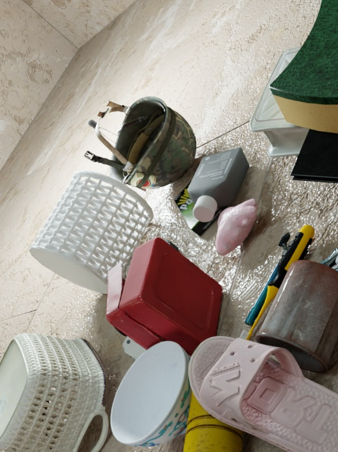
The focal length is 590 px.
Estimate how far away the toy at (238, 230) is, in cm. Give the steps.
Edges: (252, 198), (221, 255)
Actual size ≈ 10.6 cm
Size in pixels = √((252 − 221)² + (255 − 198)²) = 65 px
Depth = focal length × actual size / size in pixels = 590 × 10.6 / 65 = 96.2 cm
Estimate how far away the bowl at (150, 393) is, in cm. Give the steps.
Edges: (156, 344), (155, 446)
Actual size ≈ 13.8 cm
Size in pixels = √((156 − 155)² + (446 − 344)²) = 102 px
Depth = focal length × actual size / size in pixels = 590 × 13.8 / 102 = 79.8 cm
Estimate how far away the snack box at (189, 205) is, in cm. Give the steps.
Edges: (176, 197), (212, 223)
Actual size ≈ 8.7 cm
Size in pixels = √((212 − 176)² + (223 − 197)²) = 44 px
Depth = focal length × actual size / size in pixels = 590 × 8.7 / 44 = 116.7 cm
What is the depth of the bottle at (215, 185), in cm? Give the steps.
Edges: (238, 148), (202, 221)
Actual size ≈ 14.7 cm
Size in pixels = √((238 − 202)² + (221 − 148)²) = 81 px
Depth = focal length × actual size / size in pixels = 590 × 14.7 / 81 = 107.1 cm
